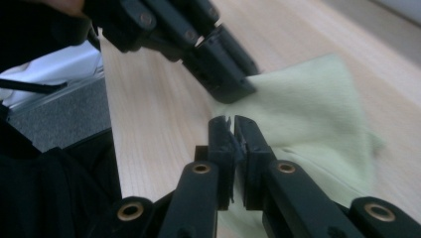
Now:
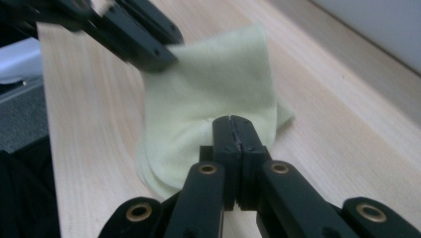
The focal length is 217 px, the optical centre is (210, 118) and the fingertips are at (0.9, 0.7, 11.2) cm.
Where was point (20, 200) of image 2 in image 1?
[74, 197]
